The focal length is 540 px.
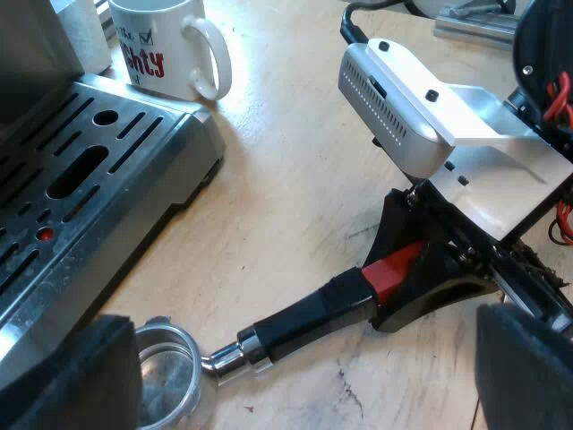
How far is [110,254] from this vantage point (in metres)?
0.355

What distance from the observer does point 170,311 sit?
37.0cm

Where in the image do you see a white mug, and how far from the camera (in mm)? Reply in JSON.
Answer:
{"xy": [165, 45], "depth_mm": 472}

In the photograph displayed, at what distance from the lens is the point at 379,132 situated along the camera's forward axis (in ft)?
0.875

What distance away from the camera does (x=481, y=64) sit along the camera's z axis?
55.5 centimetres

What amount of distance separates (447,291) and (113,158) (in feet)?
0.803

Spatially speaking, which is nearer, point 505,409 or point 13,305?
point 505,409

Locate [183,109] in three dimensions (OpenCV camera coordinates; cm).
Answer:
(-8.5, -9.3, 42.4)

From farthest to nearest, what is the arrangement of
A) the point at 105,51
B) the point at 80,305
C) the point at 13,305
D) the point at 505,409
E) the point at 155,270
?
the point at 105,51, the point at 155,270, the point at 80,305, the point at 13,305, the point at 505,409

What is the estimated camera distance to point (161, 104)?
42.9 cm

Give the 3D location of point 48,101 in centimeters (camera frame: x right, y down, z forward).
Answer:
(-19.3, -10.0, 43.2)

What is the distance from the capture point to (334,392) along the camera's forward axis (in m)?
0.332

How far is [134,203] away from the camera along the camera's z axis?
0.367m

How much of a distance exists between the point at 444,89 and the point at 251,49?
0.374m

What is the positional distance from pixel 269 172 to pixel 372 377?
19.8 cm

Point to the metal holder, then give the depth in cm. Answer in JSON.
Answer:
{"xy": [167, 369], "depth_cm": 31.7}

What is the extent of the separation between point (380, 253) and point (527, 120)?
109 millimetres

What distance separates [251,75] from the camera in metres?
0.552

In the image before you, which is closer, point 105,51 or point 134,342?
point 134,342
